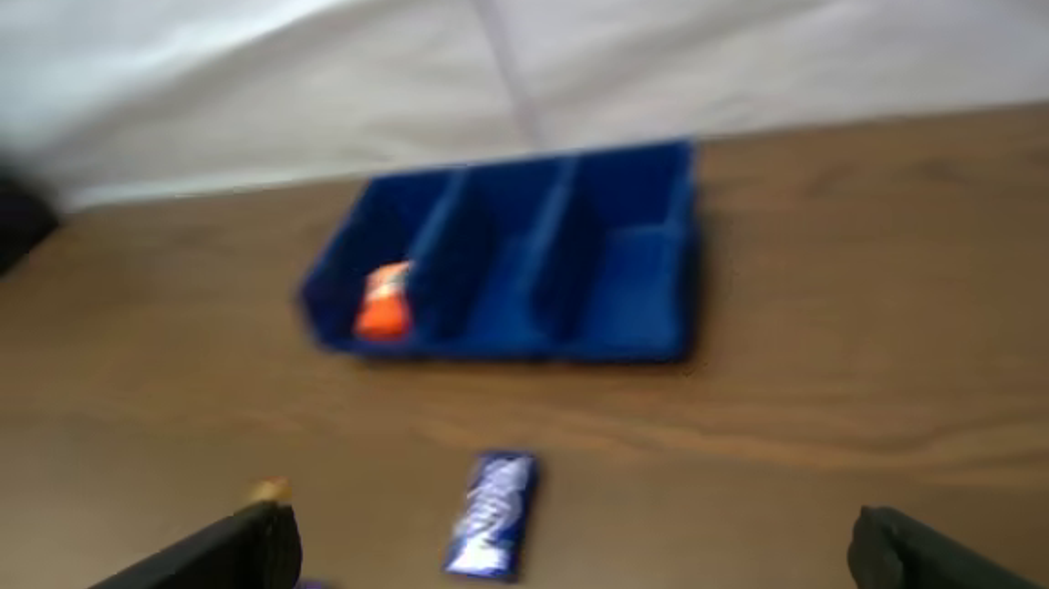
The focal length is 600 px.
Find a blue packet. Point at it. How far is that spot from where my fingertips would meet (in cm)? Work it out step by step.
Where the fingertips would meet: pixel (582, 508), depth ≈ 9.9 cm
Blue packet: pixel (493, 522), depth ≈ 34.8 cm
Forward = object depth − fingertip depth = 34.8 − 9.9 = 24.9 cm
Right of the fingertips ≈ -5.1 cm
Down from the fingertips ≈ 8.5 cm
Total distance = √(forward² + right² + down²) = √(24.9² + (-5.1)² + 8.5²) = 26.8 cm
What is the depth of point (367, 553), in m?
0.385
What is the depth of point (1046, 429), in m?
0.320
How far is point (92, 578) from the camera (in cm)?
43.4
